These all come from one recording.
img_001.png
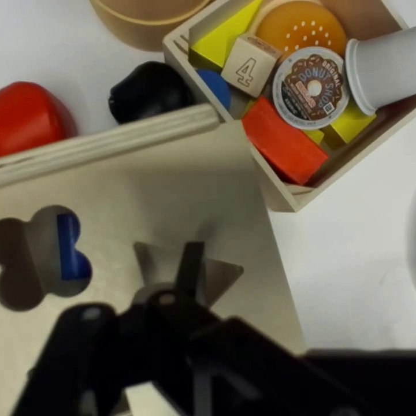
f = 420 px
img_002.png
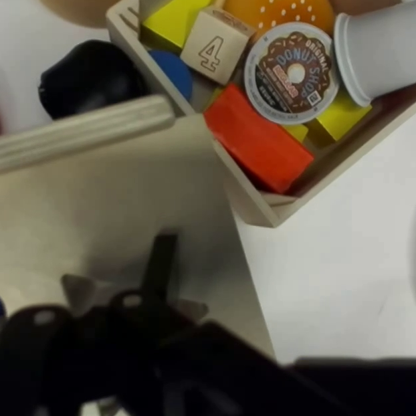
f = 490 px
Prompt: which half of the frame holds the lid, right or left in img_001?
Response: right

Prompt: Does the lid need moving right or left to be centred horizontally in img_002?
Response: left

